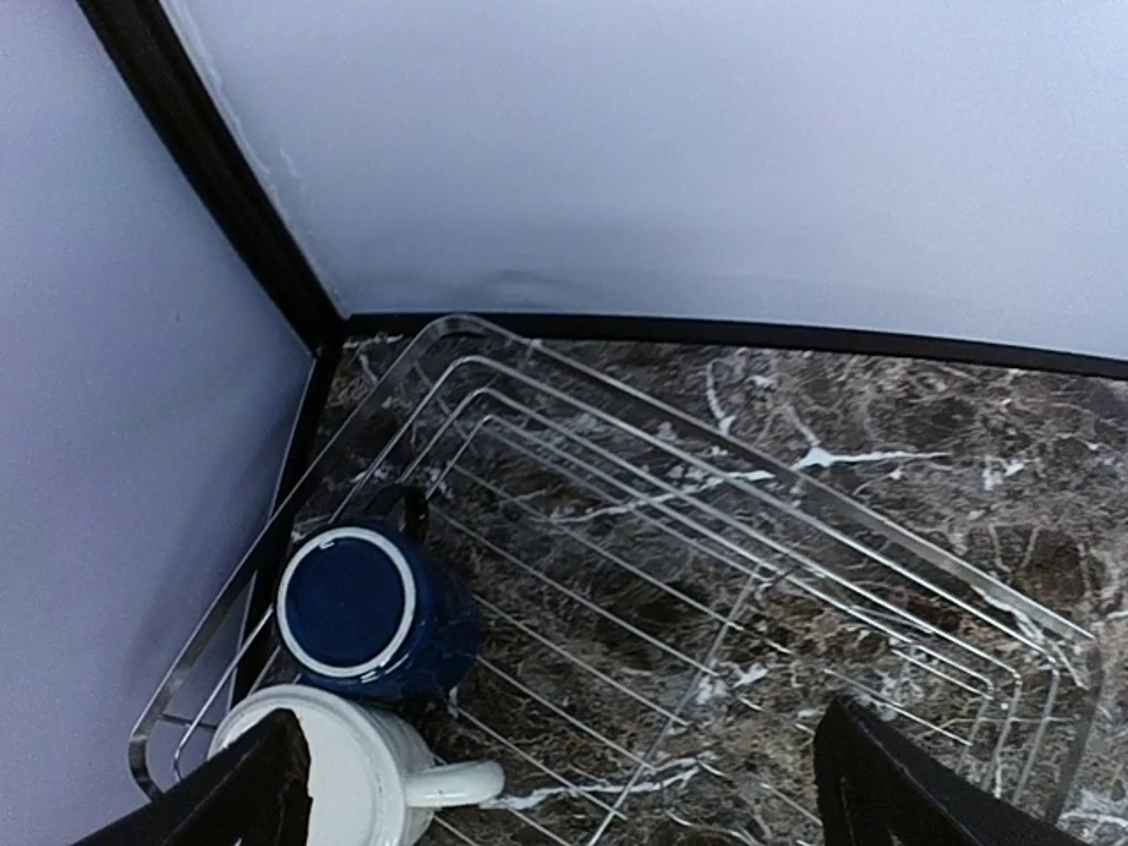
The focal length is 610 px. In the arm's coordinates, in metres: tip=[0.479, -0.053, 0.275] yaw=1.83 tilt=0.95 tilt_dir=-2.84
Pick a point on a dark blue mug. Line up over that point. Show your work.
Dark blue mug: pixel (378, 624)
Going straight down, the gripper lands at: (592, 744)
Error right in the picture ≈ -0.089 m
Error up in the picture ≈ 0.051 m
Picture right, in the arm's axes = (cos(yaw), sin(yaw)) = (cos(1.83), sin(1.83)) = (-0.256, 0.967)
Picture up, in the arm's axes = (-sin(yaw), cos(yaw)) = (-0.967, -0.256)
Move = error right × picture right + error up × picture up = -0.089 × (-0.256, 0.967) + 0.051 × (-0.967, -0.256) = (-0.027, -0.099) m
New position = tip + move = (0.479, -0.053) + (-0.027, -0.099) = (0.452, -0.152) m
Length of the move = √((-0.027)² + (-0.099)²) = 0.103 m
Lined up already (within 0.02 m)? 0.103 ≥ 0.02, so no
